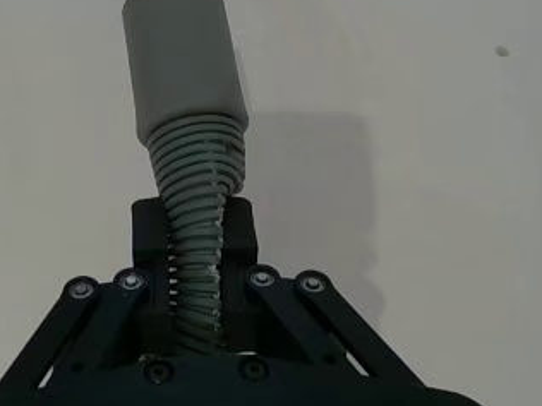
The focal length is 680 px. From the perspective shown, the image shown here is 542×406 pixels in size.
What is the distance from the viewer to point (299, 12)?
318 millimetres

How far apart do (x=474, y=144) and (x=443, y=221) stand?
0.133ft

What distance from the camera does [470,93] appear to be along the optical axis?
0.31 m

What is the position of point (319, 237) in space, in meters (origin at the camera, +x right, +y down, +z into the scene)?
(0.019, 0.013, 0.276)

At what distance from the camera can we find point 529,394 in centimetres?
26.3

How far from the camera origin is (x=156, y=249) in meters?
0.16

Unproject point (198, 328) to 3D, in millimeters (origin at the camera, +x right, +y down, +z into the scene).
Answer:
(-17, 28, 156)

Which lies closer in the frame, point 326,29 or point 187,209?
point 187,209

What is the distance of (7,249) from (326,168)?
13.3cm

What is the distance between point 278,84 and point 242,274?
157 millimetres

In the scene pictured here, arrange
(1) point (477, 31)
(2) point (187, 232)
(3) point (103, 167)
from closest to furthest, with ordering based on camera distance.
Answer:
(2) point (187, 232) → (3) point (103, 167) → (1) point (477, 31)

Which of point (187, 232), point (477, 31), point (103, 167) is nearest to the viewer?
point (187, 232)

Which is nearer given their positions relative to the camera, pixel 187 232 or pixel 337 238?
pixel 187 232

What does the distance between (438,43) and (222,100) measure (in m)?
0.18

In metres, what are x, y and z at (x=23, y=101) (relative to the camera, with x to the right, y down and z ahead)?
(-0.106, -0.043, 0.276)

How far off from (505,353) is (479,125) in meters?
0.10

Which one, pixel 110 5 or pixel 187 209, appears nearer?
pixel 187 209

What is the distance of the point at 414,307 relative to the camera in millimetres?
271

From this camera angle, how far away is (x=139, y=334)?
5.89 inches

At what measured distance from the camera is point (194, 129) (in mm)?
169

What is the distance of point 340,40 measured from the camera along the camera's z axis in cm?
31.5

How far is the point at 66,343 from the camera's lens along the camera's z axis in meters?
0.14

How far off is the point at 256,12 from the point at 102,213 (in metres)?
0.12
